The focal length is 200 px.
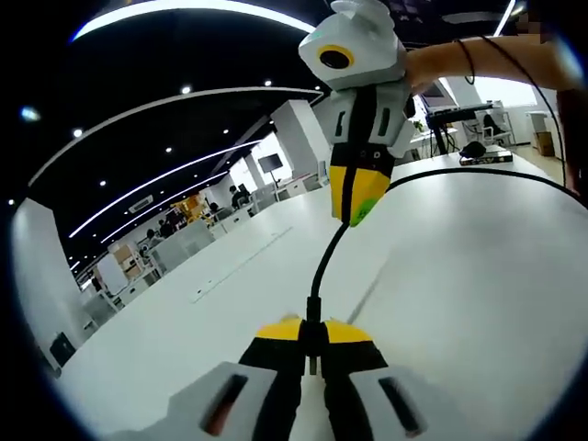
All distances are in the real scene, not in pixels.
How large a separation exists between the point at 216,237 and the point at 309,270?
217.2 cm

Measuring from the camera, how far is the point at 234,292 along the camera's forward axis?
265mm

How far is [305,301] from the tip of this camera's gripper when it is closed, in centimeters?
6.2

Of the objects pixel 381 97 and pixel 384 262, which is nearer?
pixel 381 97

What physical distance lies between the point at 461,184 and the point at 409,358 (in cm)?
30.4

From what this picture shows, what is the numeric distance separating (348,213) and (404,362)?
12.6cm

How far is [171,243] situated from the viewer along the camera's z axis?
1.105 meters

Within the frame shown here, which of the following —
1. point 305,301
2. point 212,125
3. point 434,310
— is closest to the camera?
point 434,310

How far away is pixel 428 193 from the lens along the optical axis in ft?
0.938

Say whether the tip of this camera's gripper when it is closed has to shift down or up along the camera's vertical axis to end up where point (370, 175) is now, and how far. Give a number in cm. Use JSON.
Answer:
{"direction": "up", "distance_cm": 9.0}

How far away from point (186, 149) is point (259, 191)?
3.077 metres

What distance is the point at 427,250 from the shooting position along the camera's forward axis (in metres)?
0.164

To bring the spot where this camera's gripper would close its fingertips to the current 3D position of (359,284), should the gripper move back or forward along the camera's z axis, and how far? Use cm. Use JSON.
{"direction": "forward", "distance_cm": 4.7}

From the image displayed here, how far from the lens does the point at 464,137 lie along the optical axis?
2.559 meters

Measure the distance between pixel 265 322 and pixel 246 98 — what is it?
4.354m

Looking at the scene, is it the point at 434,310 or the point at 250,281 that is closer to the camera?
the point at 434,310

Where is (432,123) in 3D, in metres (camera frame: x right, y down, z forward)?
(0.466, -0.392, 0.551)

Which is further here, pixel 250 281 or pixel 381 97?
pixel 250 281

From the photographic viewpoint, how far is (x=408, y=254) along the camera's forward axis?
17.5 centimetres

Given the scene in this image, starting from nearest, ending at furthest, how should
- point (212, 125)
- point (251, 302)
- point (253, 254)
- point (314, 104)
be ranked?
point (251, 302), point (253, 254), point (212, 125), point (314, 104)

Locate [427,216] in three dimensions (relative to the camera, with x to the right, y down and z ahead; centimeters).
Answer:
(15.5, -1.4, 22.1)

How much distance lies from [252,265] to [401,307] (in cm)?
27.9

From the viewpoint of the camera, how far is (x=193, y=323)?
0.216 meters

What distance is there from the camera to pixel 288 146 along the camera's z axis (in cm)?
437.1

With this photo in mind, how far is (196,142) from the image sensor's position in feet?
12.754

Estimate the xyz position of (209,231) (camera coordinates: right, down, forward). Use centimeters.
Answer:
(-74.7, 3.9, 130.7)

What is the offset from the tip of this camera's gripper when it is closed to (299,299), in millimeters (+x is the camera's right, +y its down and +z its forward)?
(-7, 24, 63)
